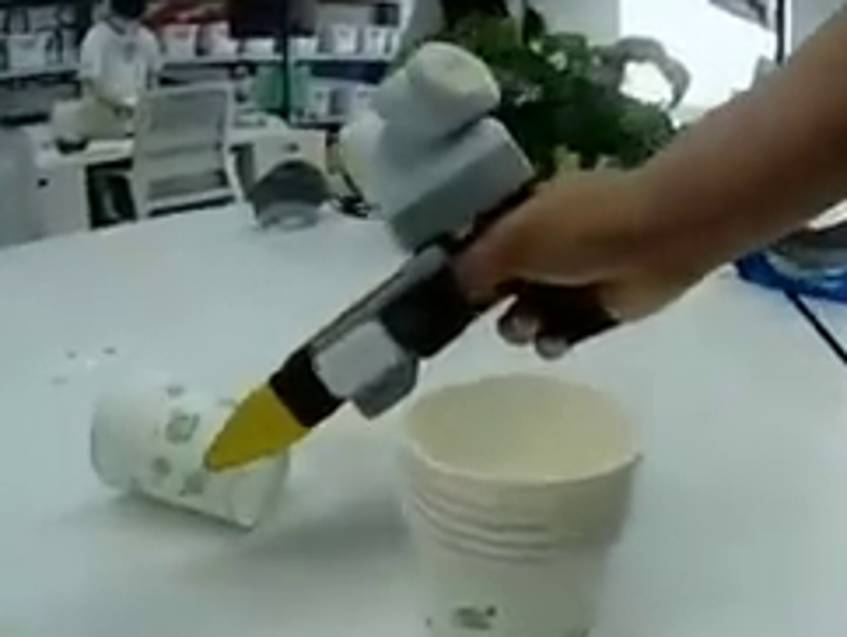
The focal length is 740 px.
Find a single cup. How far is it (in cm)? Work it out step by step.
Pixel: (180, 449)
Edges: (172, 506), (206, 392)
Size in pixels = sqrt((206 - 172)^2 + (506 - 392)^2) = 119 px
Real size: about 5.9 cm
Distance = focal length * real size / size in pixels = 740 * 5.9 / 119 = 36.7 cm
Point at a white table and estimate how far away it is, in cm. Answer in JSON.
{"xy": [5, 582], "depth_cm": 30.1}
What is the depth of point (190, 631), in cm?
28.5
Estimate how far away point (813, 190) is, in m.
0.267
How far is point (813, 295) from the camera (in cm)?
76.9
